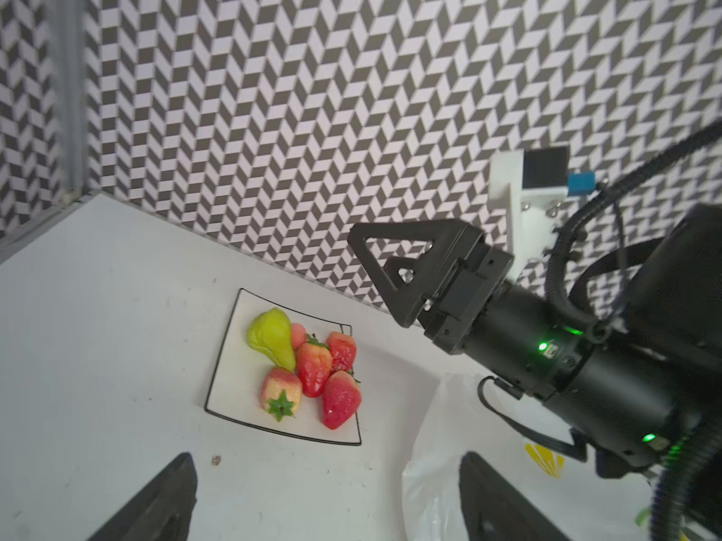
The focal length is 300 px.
Is moving left what the white square black-rimmed plate located at (236, 391) must do to come in line with the stationary gripper?
no
Is the glossy yellow-green plastic pear located at (271, 338) situated to the left of the gripper?
yes
After the gripper moves 680 mm in its pointing direction, are the fingertips short of the point level with the small pinkish fruit located at (298, 334)?
no
